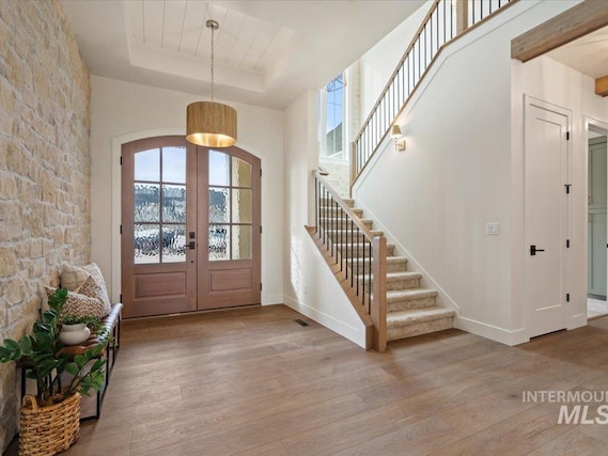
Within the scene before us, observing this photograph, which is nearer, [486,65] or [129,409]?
[129,409]

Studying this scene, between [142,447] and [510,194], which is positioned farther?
[510,194]

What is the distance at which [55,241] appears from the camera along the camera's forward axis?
2.65 m

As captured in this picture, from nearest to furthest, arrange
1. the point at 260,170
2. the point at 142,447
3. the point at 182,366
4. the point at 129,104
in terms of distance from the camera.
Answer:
1. the point at 142,447
2. the point at 182,366
3. the point at 129,104
4. the point at 260,170

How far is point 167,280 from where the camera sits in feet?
14.9

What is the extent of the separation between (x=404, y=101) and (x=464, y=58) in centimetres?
102

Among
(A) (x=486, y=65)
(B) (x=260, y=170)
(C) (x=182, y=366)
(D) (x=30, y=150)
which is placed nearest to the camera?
(D) (x=30, y=150)

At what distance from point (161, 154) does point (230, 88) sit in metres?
1.32

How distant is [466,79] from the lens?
363 cm

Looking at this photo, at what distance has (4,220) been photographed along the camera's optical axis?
1.81 metres

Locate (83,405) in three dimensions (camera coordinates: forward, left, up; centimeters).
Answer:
(224, 150, -121)

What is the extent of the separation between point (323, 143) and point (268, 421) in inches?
244

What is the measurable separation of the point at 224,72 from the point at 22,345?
12.5ft

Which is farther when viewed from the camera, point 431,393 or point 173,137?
point 173,137

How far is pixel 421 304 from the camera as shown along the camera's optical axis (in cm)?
394

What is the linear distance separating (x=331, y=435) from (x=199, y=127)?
2675 millimetres

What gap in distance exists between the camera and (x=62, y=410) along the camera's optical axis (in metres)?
1.77

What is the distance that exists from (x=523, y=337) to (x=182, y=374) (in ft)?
10.9

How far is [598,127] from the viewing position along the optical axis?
13.4ft

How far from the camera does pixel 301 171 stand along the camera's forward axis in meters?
4.73

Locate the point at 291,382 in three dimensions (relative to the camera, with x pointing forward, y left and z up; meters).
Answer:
(2.53, 0.10, -1.21)

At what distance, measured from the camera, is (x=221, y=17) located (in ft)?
11.1

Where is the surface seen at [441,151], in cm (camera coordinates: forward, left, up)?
(394, -170, 95)
